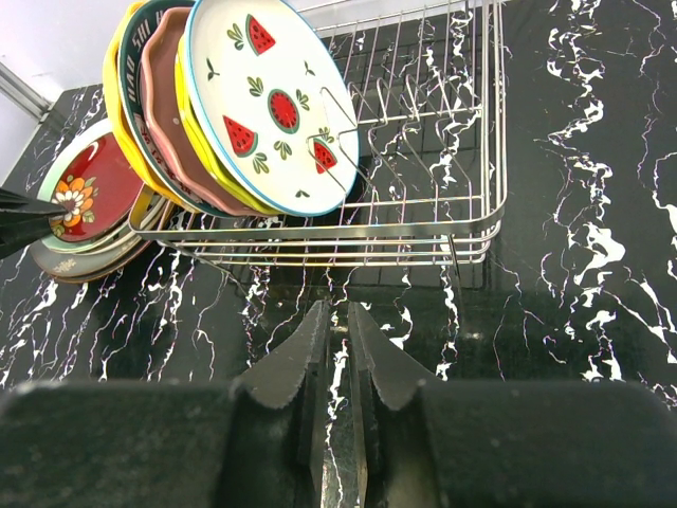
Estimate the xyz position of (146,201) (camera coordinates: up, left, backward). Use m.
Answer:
(0.052, 0.178, -0.374)

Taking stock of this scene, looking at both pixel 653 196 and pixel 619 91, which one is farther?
pixel 619 91

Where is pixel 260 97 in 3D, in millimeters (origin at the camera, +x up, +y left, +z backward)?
(138, 71, -356)

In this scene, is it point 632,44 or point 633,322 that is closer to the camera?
point 633,322

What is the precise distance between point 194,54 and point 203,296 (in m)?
0.236

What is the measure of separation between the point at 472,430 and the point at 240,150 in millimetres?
320

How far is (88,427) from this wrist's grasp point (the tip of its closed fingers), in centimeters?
11.9

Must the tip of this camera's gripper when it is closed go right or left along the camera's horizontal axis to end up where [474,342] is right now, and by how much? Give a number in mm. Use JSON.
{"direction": "right", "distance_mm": 107}

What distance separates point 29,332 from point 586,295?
59.3 cm

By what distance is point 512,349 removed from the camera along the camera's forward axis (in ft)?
1.040

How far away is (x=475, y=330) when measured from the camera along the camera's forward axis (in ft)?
1.092

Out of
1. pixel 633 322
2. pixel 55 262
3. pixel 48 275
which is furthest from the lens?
pixel 48 275

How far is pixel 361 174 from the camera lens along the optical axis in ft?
1.415

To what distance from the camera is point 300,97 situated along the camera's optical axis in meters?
0.401

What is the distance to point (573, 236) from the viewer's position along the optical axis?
0.344m

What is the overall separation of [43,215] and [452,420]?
0.555 metres

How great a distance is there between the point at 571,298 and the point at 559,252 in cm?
4.2

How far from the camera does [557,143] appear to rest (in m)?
0.392

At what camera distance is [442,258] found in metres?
0.372

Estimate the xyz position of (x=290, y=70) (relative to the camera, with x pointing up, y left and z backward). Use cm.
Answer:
(17.9, 5.0, -39.3)

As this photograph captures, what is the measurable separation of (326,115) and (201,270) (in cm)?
21.2

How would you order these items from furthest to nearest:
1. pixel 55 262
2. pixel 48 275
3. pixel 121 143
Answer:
pixel 48 275
pixel 55 262
pixel 121 143

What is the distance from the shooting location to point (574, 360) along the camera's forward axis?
301mm

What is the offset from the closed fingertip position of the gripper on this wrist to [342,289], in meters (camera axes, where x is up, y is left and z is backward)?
(-0.009, -0.001, -0.239)

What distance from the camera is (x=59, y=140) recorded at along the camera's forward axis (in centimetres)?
68.7

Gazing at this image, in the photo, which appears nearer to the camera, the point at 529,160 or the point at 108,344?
the point at 529,160

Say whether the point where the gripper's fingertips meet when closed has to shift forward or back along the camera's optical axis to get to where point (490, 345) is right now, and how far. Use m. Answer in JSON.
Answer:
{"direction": "forward", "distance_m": 0.175}
